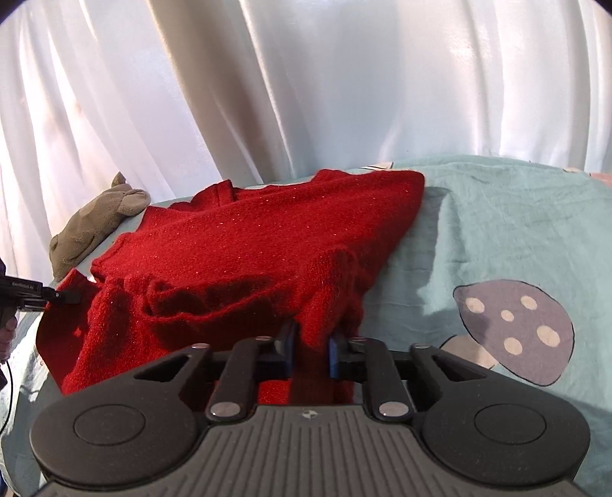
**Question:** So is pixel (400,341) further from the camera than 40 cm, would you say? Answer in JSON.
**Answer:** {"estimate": false}

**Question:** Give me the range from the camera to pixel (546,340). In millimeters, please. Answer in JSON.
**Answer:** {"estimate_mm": 129}

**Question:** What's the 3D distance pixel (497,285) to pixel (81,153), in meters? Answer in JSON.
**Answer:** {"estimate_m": 0.997}

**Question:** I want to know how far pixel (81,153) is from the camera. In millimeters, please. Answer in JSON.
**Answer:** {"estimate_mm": 611}

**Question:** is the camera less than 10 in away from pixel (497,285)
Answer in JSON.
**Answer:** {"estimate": true}

